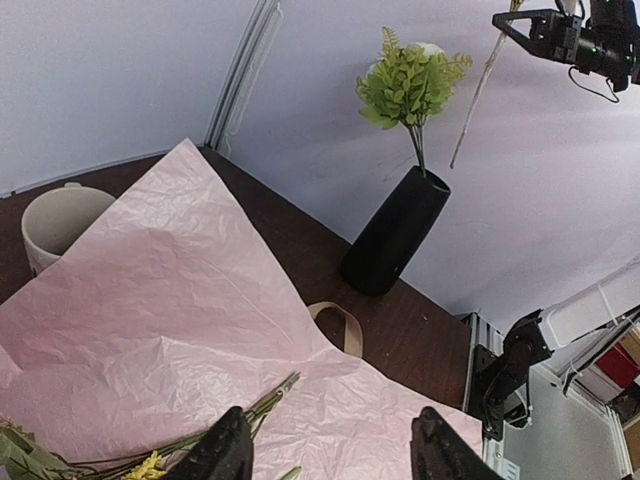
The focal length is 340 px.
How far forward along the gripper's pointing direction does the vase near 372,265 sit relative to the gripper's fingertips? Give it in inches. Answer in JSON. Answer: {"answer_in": 15.9}
